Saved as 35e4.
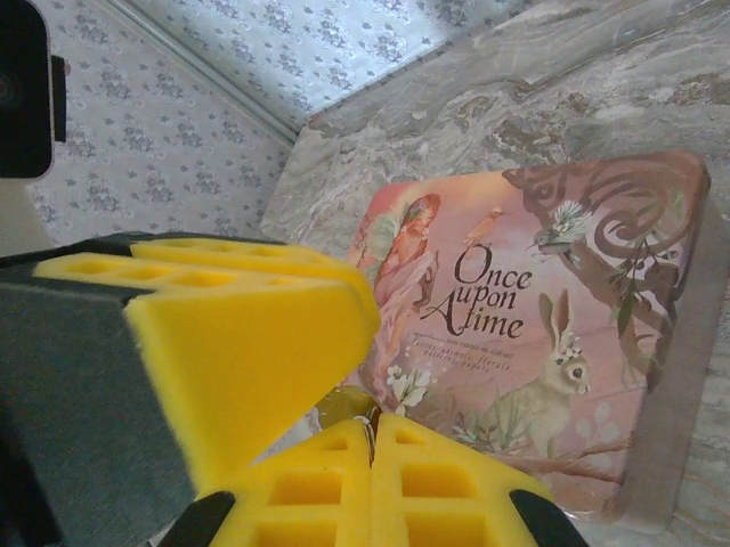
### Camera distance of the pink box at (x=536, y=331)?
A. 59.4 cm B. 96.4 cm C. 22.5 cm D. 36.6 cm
C

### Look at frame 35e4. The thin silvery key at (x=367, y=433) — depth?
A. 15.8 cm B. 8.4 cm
B

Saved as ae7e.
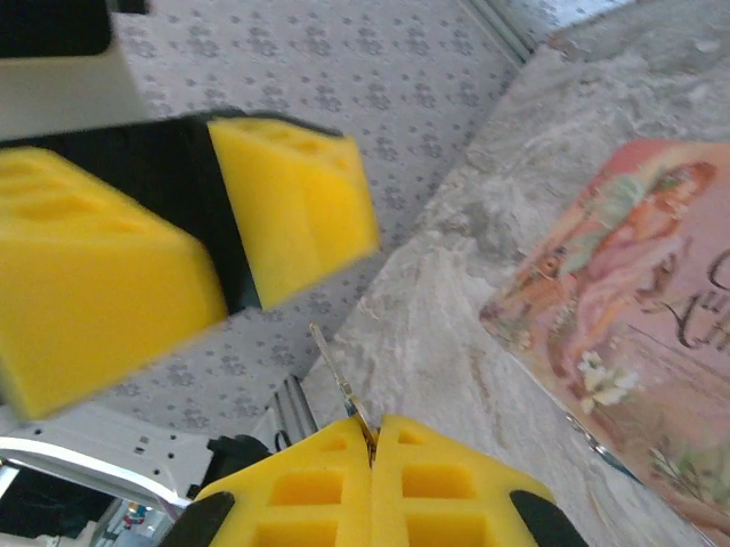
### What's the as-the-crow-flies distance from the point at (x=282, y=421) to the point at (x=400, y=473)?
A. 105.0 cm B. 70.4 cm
B

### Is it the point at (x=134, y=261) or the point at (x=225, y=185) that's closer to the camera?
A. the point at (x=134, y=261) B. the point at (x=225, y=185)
A

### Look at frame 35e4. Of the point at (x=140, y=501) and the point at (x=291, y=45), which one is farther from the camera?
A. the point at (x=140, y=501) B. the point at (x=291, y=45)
B

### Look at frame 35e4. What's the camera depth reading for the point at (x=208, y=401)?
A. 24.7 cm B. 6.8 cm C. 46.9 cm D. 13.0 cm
B

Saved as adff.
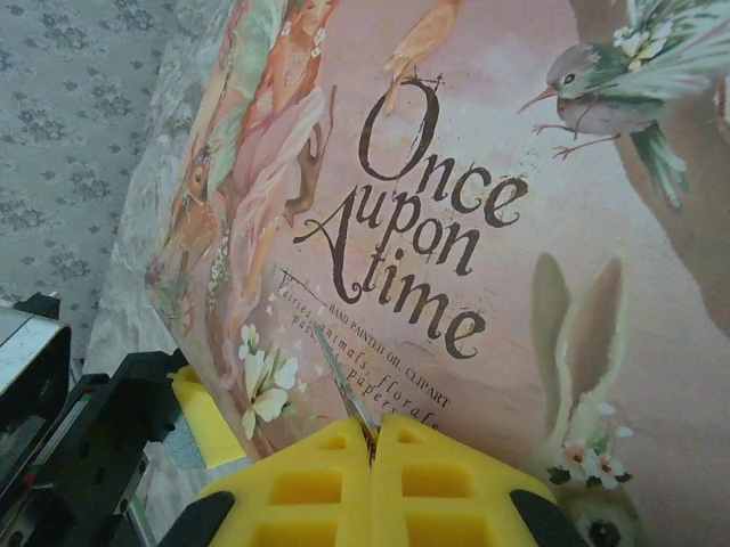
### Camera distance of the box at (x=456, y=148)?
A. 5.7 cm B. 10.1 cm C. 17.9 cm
B

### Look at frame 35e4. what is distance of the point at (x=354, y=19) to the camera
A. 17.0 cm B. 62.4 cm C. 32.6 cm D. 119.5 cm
B

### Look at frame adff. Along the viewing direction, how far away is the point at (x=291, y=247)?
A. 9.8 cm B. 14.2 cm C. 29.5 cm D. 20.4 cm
B

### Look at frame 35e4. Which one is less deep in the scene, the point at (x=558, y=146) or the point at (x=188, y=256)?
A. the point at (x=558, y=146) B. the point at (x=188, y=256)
B

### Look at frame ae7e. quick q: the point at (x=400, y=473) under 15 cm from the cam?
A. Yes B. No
A

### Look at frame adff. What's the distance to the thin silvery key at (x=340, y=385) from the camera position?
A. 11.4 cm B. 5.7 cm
A

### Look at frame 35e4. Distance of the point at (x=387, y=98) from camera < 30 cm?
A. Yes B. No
B

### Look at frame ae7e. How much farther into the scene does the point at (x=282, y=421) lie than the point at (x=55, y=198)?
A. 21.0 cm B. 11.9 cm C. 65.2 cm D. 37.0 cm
C

